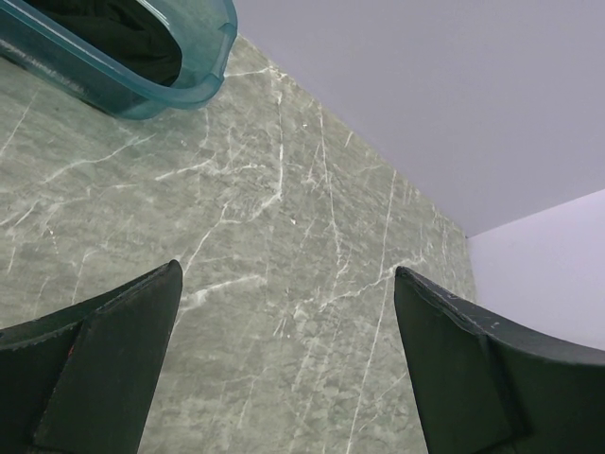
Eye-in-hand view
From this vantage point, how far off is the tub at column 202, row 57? 438 millimeters.
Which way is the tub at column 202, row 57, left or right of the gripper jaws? Left.
